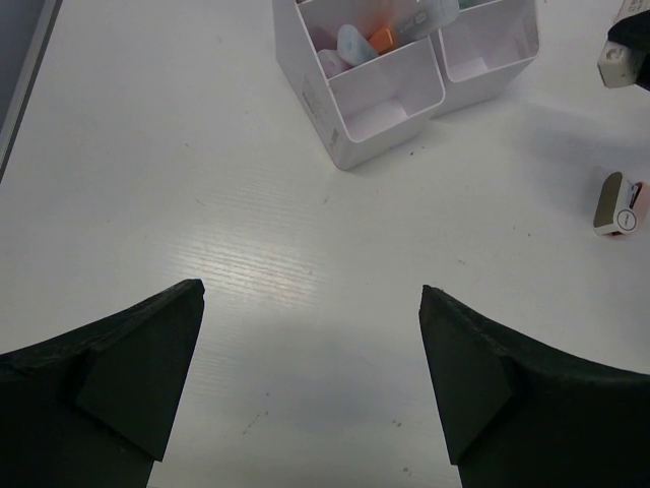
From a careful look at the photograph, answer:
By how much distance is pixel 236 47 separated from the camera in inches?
15.52

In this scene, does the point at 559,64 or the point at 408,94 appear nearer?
the point at 408,94

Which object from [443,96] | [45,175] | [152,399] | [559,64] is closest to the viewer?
[152,399]

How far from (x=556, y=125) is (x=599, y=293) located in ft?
0.58

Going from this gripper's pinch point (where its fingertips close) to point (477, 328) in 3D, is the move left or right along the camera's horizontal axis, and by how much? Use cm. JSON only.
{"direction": "right", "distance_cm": 4.4}

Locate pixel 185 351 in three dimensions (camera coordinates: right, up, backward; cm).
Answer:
(-4.7, -3.5, -13.3)

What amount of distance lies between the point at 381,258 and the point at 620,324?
24.7 centimetres

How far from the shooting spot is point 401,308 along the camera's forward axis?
14.58 inches

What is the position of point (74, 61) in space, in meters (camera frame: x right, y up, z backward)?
(-0.239, 0.177, -0.376)

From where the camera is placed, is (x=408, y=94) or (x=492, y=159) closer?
(x=408, y=94)

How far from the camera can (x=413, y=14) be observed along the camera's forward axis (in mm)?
307

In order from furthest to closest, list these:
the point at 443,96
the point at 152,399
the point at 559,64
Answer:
the point at 559,64, the point at 443,96, the point at 152,399

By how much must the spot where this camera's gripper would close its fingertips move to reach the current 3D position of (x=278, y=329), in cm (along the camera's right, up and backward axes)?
(-3.5, -5.7, -20.7)

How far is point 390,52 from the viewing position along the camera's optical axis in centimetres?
30.6

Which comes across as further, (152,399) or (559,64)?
(559,64)

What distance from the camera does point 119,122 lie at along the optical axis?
1.217 ft

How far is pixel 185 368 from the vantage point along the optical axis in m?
0.13

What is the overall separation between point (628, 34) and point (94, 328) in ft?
1.08

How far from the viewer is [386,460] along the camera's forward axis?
1.141 feet

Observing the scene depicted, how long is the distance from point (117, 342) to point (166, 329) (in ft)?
0.09

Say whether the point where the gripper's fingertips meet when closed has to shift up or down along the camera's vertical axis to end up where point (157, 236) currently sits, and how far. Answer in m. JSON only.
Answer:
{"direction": "up", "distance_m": 0.027}

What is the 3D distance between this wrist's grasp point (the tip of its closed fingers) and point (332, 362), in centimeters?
22.4

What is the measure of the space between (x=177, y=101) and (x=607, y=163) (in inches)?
17.50

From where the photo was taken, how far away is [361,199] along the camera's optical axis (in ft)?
1.26

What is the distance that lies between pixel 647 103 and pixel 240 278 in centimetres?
47.3

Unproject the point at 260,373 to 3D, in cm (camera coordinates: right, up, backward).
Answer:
(-5.6, -11.0, -34.9)

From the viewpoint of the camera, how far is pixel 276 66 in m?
0.40
